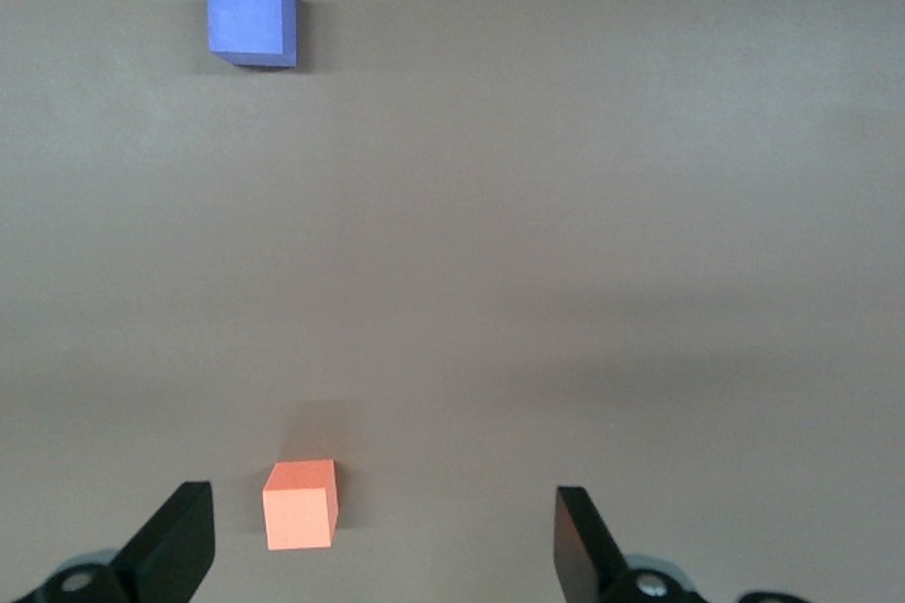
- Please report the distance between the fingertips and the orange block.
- ~43 cm
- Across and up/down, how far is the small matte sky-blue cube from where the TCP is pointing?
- left: 13 cm, up: 25 cm
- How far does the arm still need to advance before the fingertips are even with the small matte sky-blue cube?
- ~33 cm
